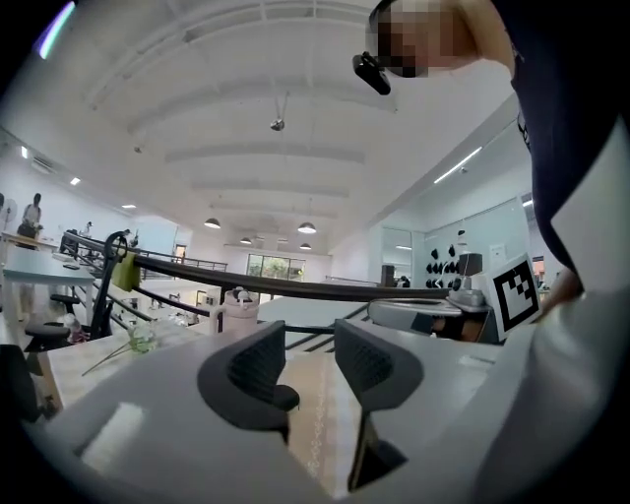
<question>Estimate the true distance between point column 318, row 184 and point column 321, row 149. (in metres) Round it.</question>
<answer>Roughly 1.2 metres.</answer>
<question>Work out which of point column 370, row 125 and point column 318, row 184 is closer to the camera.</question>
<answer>Point column 370, row 125.</answer>
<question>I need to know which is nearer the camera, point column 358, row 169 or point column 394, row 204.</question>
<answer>Point column 394, row 204.</answer>
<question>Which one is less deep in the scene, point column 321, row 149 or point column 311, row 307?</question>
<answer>Point column 311, row 307.</answer>
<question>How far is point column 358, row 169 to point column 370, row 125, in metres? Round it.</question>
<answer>Roughly 1.2 metres.</answer>
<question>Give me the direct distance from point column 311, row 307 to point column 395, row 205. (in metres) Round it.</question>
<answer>Roughly 2.1 metres.</answer>
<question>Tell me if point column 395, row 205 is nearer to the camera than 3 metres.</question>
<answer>Yes.</answer>
